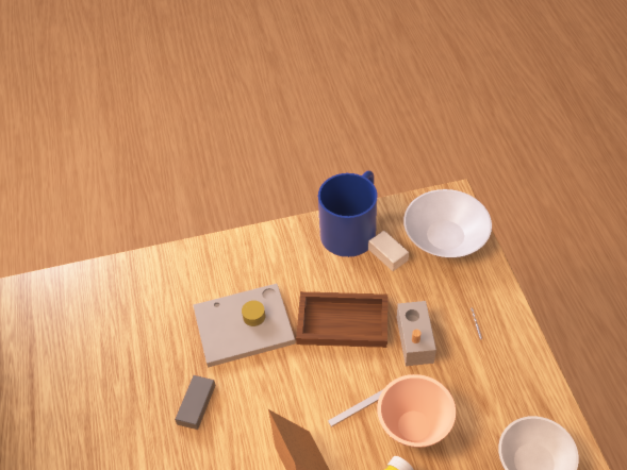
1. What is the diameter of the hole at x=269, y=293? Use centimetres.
1.9 centimetres
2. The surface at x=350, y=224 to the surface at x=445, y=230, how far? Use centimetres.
16.1 centimetres
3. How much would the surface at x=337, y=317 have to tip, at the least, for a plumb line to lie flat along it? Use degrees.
90 deg
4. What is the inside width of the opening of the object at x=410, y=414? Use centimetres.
8.4 centimetres
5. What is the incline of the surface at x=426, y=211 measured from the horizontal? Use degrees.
40 deg
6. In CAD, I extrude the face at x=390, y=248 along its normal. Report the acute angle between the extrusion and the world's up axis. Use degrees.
0 deg
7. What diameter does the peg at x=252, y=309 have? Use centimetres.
3.0 centimetres
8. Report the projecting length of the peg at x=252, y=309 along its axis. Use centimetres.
1.7 centimetres
